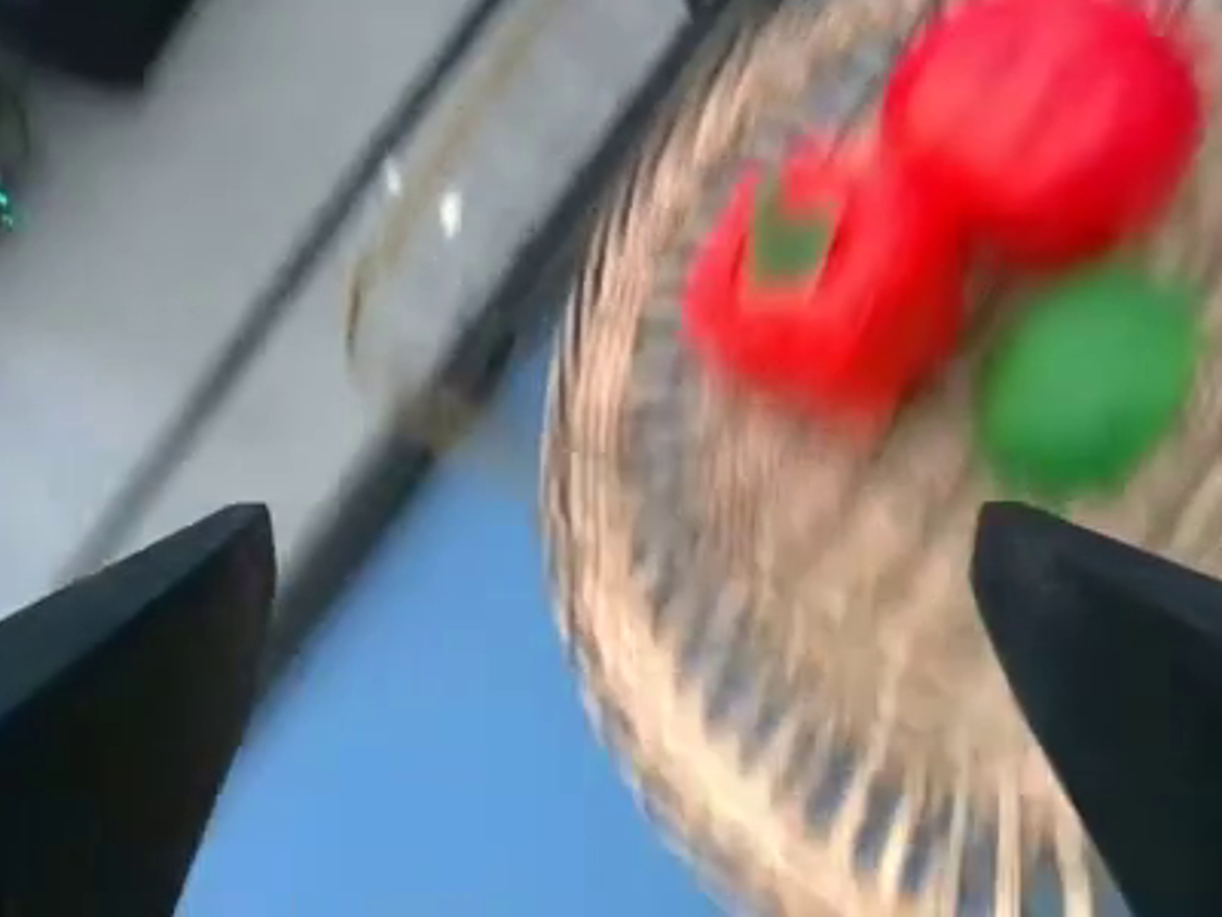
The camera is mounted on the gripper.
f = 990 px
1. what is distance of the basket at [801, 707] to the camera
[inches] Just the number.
11.7
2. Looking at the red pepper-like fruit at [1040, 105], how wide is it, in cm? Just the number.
7.7
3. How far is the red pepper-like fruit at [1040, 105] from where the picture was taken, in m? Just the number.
0.248
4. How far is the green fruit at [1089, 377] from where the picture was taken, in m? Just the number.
0.242
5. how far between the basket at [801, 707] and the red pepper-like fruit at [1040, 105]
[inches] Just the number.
7.1
